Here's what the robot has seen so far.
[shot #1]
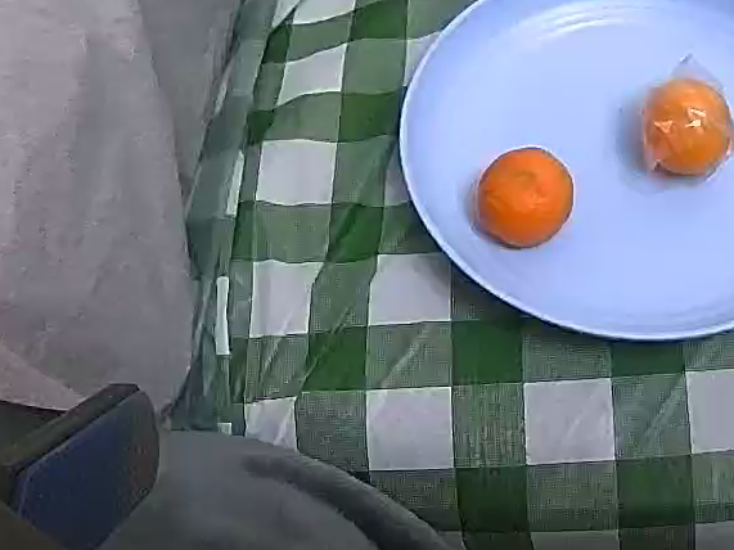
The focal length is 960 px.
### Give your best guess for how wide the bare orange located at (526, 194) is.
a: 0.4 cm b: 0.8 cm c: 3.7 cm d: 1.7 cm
c

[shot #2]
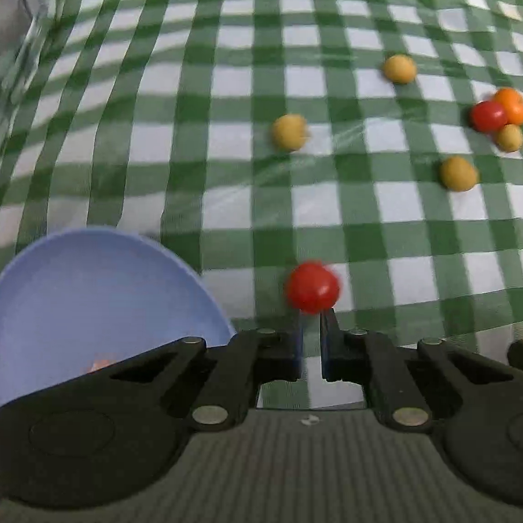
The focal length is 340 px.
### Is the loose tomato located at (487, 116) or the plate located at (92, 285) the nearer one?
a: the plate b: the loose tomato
a

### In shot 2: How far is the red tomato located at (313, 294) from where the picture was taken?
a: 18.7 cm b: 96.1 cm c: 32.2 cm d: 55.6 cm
a

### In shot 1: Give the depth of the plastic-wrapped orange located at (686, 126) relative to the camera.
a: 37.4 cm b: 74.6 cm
a

